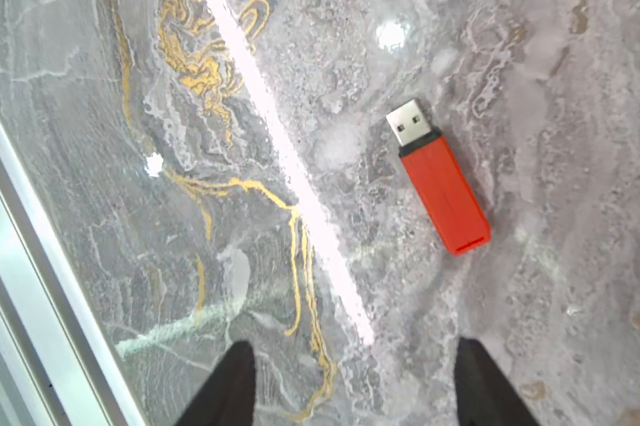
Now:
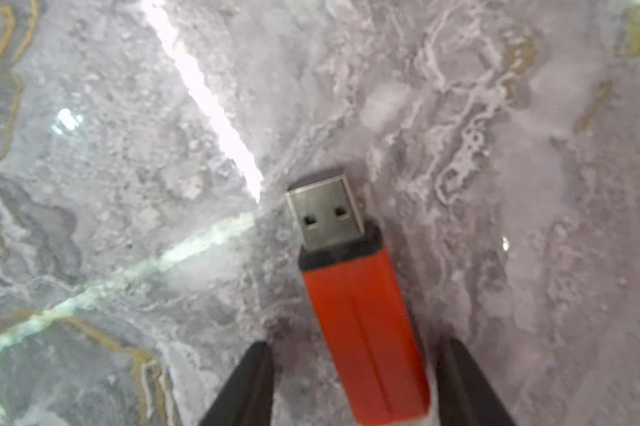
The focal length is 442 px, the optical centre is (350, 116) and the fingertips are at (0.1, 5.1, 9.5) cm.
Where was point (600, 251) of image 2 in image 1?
[571, 150]
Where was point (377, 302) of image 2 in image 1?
[446, 169]
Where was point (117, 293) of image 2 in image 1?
[288, 170]
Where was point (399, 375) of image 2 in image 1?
[466, 213]
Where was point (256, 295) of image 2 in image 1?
[367, 173]
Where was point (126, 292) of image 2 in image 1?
[293, 170]
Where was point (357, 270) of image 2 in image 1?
[431, 150]
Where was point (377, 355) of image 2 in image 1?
[450, 201]
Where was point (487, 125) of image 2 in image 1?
[501, 72]
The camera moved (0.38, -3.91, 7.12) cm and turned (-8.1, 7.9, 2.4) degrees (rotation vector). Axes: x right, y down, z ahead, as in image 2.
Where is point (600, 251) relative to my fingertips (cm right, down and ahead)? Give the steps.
Match in image 1: (571, 150)
Lens distortion: small
Without the rotation = (571, 150) rotated by (8.1, -7.9, -2.4) degrees = (499, 80)
Parallax in y = 80 − 251 = -171 px
Pixels from centre = 80 − 116 = -36 px
Depth = (focal length × move down − pixels from centre × move ahead) ÷ parallax = (442 × (-3.91) − (-36) × 7.12) ÷ (-171) = (-1728.22 − (-256.32)) ÷ (-171) = -1471.9 ÷ (-171) = 8.6 cm
Right of the camera = (x − centre x) × depth ÷ focal length = (600 − 350) × 8.6 ÷ 442 = 4.9 cm
Down from the camera = (y − centre y) × depth ÷ focal length = (251 − 116) × 8.6 ÷ 442 = 2.6 cm
Offset = (right, down, depth) − fingertips = (4.9, 2.6, 8.6) − (0.1, 5.1, 9.5) = (4.8, -2.5, -0.9) cm
Between the fingers? no
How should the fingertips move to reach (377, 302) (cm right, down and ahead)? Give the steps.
Match in image 1: (446, 169)
Lens distortion: small
Without the rotation = (446, 169) rotated by (8.1, -7.9, -2.4) degrees = (384, 103)
Parallax in y = 103 − 302 = -199 px
Pixels from centre = 103 − 116 = -13 px
Depth = (focal length × move down − pixels from centre × move ahead) ÷ parallax = (442 × (-3.91) − (-13) × 7.12) ÷ (-199) = (-1728.22 − (-92.56)) ÷ (-199) = -1635.66 ÷ (-199) = 8.2 cm
Right of the camera ≈ 0.5 cm
Down from the camera ≈ 3.2 cm
Offset = (right, down, depth) − fingertips = (0.5, 3.2, 8.2) − (0.1, 5.1, 9.5) = (0.4, -1.9, -1.3) cm
Between the fingers? no
